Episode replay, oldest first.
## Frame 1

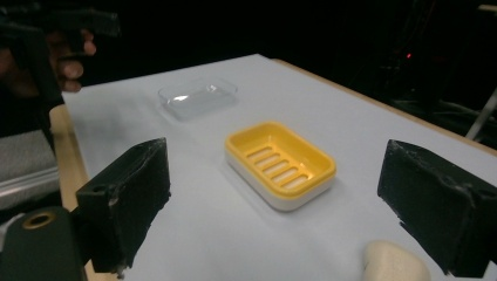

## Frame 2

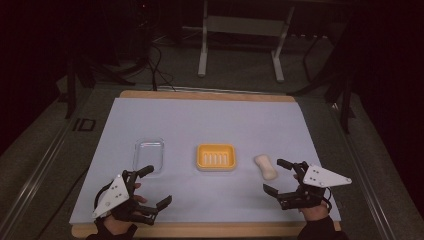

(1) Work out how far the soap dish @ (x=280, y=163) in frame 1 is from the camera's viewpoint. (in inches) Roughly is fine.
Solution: 13
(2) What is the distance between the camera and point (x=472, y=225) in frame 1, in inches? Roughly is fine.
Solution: 2
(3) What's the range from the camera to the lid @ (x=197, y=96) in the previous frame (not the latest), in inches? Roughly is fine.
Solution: 20
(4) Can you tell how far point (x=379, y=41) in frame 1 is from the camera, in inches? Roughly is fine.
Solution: 75
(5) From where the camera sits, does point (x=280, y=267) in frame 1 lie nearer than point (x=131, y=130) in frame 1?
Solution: yes
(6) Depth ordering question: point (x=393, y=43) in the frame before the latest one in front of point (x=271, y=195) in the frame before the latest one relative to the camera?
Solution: no
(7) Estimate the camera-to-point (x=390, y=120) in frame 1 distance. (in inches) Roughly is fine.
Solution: 18
